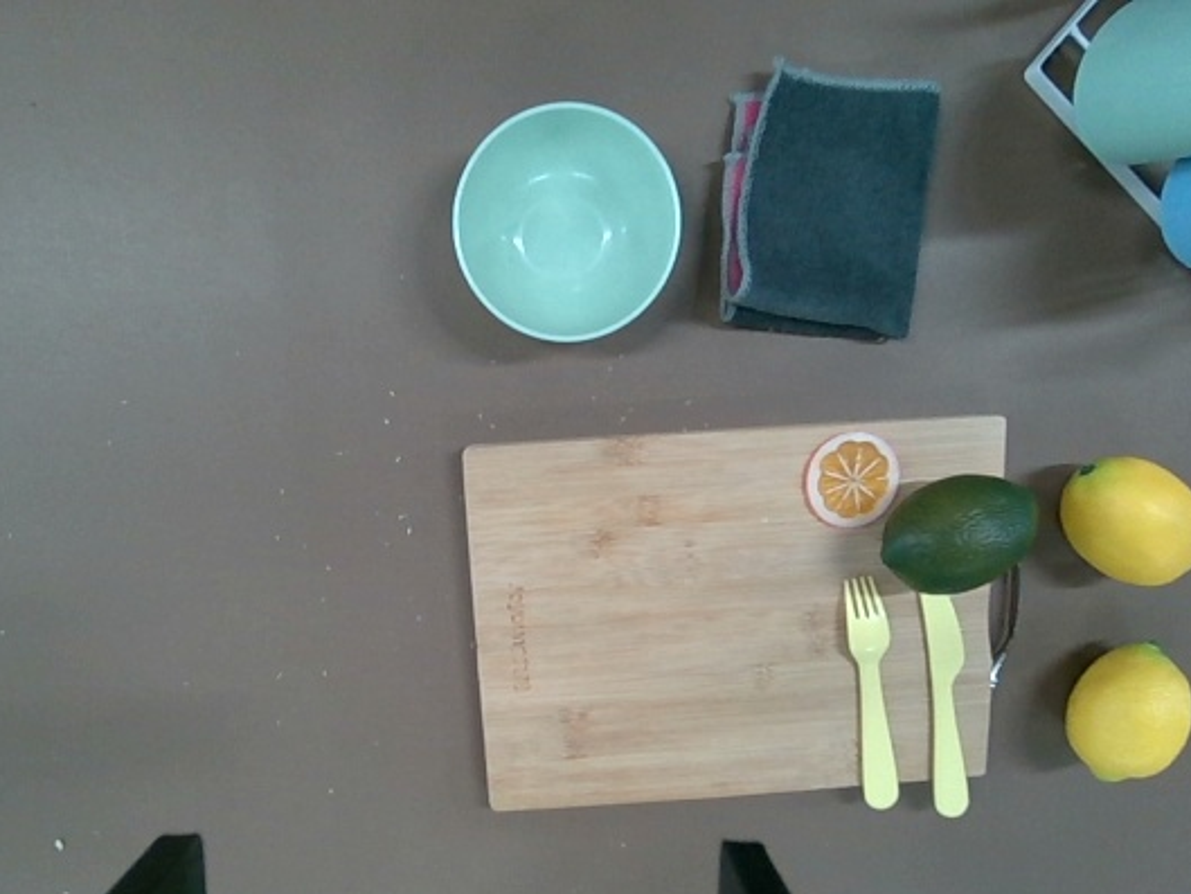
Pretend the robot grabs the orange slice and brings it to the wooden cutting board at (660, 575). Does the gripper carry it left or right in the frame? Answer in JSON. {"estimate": "left"}
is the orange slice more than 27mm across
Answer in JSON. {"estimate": true}
